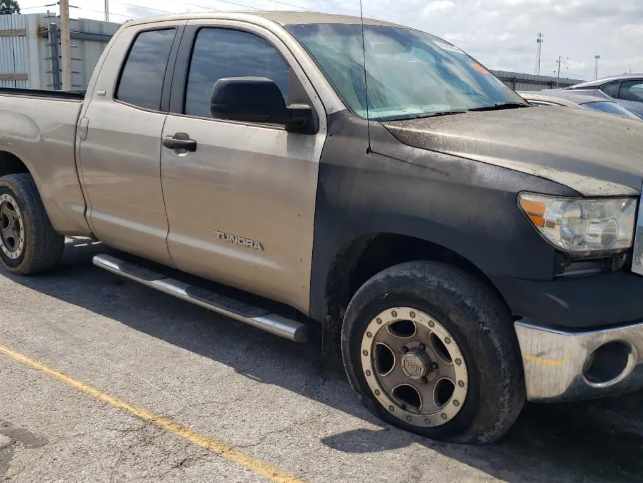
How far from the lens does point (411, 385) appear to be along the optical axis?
2.98 m

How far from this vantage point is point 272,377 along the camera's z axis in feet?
12.2

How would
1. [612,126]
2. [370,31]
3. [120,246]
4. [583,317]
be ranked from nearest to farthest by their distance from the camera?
[583,317]
[612,126]
[370,31]
[120,246]

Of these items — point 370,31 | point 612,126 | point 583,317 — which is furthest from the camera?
point 370,31

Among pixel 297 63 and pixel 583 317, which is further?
pixel 297 63

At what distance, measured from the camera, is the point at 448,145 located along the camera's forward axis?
2840mm

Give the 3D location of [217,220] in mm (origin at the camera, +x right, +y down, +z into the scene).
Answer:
(-558, -116, 3695)

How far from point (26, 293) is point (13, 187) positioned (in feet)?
2.66

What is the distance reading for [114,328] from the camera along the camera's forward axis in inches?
176

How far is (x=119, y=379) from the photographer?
369 cm

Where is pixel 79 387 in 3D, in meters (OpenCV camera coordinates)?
(-1.25, 0.75, 3.59)

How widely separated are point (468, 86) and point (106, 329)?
273 centimetres

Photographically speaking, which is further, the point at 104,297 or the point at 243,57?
the point at 104,297

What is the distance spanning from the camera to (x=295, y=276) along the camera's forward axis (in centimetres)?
341

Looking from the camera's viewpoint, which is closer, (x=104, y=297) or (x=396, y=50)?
(x=396, y=50)

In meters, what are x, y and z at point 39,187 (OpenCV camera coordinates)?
(-2.07, -0.40, 5.08)

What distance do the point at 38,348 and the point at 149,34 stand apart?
2061mm

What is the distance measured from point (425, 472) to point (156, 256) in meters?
2.24

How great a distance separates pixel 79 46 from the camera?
11894 millimetres

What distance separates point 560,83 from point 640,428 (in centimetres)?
1940

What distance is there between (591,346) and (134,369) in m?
2.44

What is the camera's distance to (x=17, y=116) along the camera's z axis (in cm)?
515

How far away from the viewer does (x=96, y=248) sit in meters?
6.36
